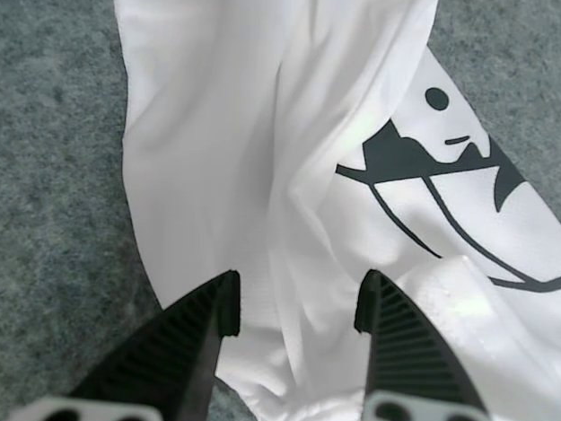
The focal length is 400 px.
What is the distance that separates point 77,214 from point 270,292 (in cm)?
7.4

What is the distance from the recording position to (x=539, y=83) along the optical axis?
17.7cm

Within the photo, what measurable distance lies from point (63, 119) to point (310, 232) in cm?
10.0

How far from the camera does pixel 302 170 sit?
0.145 metres

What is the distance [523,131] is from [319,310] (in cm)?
11.8

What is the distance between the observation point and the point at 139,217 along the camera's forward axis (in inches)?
5.87

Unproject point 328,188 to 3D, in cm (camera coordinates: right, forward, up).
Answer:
(1.8, 14.9, 0.8)

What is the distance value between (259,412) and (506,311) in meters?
0.085

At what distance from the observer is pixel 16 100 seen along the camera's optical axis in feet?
0.501

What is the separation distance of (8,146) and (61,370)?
0.082m

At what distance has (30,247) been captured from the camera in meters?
0.143

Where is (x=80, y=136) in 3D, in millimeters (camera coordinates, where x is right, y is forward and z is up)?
(-74, 152, 27)

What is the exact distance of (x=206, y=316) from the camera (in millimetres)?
103

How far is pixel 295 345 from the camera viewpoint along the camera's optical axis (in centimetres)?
13.6

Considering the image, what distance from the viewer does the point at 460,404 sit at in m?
0.077

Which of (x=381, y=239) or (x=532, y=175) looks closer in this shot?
(x=381, y=239)

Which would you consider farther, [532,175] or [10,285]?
[532,175]

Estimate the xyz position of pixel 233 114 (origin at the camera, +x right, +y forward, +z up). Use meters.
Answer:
(-0.018, 0.154, 0.036)

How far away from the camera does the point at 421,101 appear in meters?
0.158

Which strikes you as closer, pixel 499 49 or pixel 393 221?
pixel 393 221

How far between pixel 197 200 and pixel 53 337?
0.066 meters
